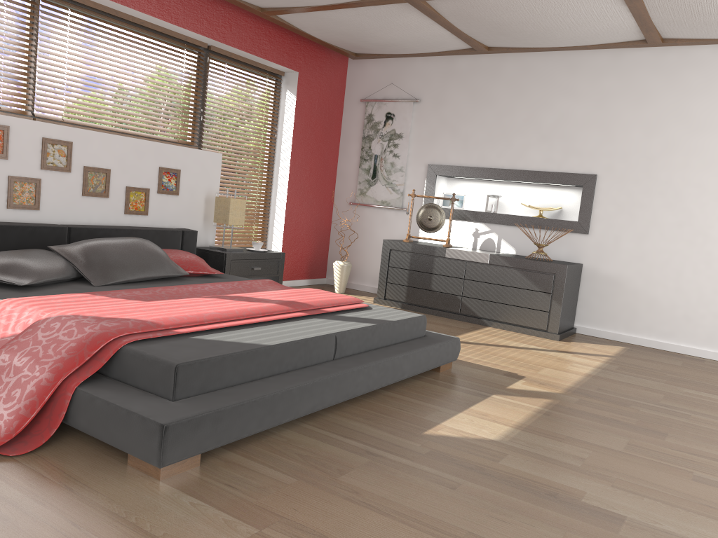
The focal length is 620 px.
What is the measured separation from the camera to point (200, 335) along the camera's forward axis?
250 cm

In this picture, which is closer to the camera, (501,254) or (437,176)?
(501,254)

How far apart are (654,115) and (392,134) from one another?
2.43 m

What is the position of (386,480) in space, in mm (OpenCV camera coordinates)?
(92, 705, 2067)

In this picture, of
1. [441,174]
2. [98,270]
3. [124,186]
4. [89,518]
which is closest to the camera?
[89,518]

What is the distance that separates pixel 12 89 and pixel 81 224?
940mm

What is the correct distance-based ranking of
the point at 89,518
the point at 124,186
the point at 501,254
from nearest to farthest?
the point at 89,518 → the point at 124,186 → the point at 501,254

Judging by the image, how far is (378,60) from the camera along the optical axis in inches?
253

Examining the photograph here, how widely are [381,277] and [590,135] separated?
220 cm

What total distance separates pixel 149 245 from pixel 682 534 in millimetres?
3149

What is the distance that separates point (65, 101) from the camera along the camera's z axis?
171 inches

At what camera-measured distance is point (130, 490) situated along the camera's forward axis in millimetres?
1818

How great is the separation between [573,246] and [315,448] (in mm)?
3827

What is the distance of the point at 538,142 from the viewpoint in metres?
5.54

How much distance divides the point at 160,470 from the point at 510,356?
2.81 meters

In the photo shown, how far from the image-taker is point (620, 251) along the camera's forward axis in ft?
17.1

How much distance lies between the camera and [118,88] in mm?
4668

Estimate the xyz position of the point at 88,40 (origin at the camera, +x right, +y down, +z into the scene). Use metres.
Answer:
(-1.92, -1.63, 4.42)

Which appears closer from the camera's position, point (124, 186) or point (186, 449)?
point (186, 449)

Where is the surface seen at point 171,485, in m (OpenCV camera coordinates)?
(-0.57, 0.65, 1.88)

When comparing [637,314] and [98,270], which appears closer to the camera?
[98,270]

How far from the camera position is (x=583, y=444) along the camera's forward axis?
262 cm

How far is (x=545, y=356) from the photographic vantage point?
4.29 metres
